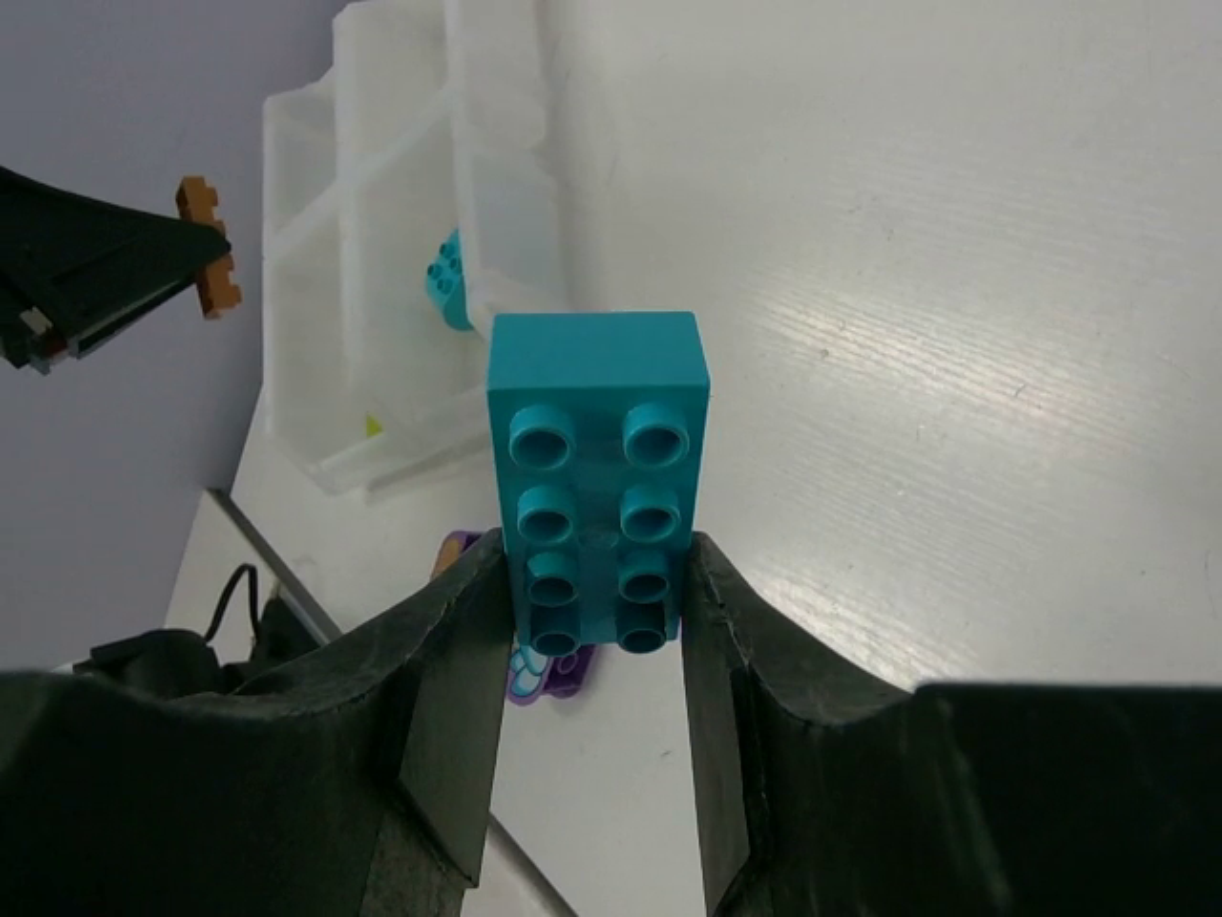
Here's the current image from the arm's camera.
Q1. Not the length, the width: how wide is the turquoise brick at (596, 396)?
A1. 3.0 cm

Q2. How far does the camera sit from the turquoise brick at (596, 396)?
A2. 10.4 cm

